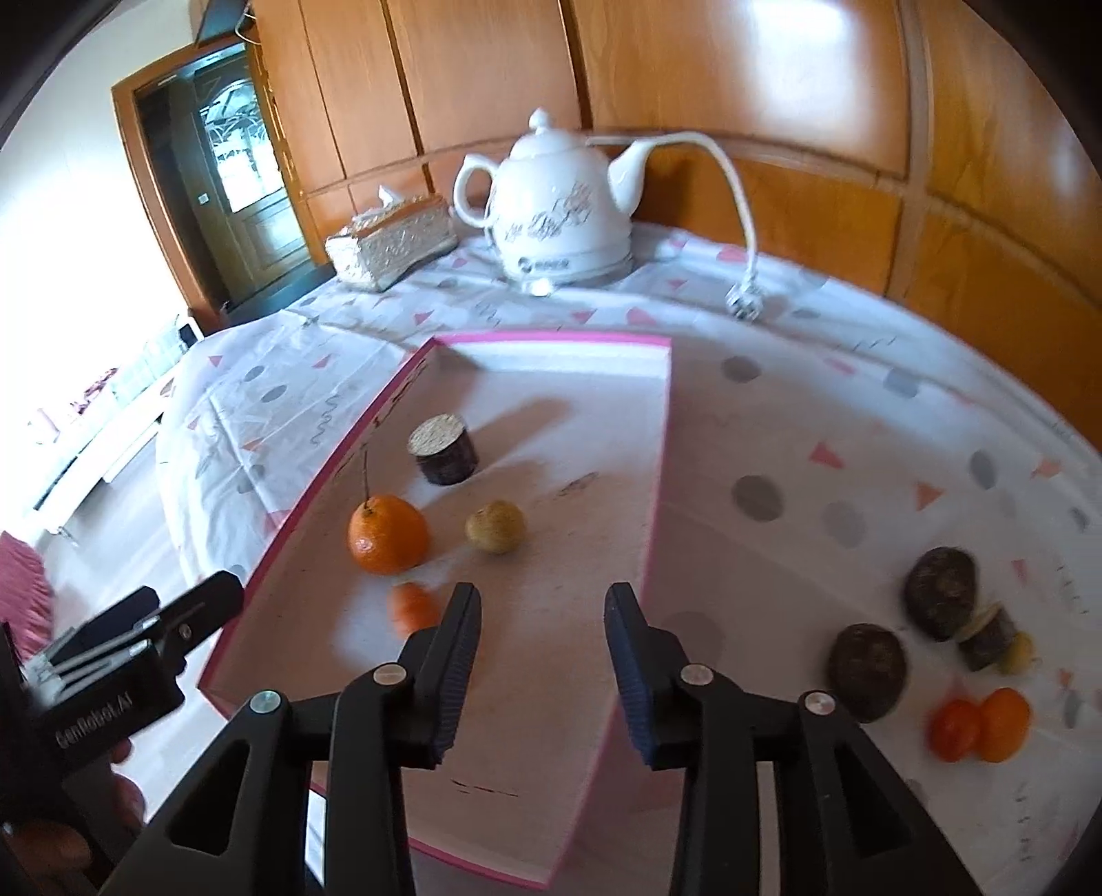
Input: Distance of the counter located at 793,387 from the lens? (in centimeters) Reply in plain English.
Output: In this image, the depth of the counter located at 793,387 is roughly 25.6 cm.
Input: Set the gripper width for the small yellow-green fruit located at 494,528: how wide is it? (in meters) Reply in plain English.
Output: The small yellow-green fruit located at 494,528 measures 0.028 m across.
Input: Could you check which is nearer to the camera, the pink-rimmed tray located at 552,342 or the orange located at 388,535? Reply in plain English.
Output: Of the two, the pink-rimmed tray located at 552,342 and the orange located at 388,535, the one nearest the camera is the orange.
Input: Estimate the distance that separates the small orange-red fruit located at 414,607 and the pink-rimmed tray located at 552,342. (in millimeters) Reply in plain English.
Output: Taking depth into account, the small orange-red fruit located at 414,607 and the pink-rimmed tray located at 552,342 are 203 mm apart.
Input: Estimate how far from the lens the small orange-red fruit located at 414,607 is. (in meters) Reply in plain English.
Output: The depth of the small orange-red fruit located at 414,607 is 0.176 m.
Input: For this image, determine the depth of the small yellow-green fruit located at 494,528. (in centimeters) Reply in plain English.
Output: The range from the camera to the small yellow-green fruit located at 494,528 is 19.3 cm.
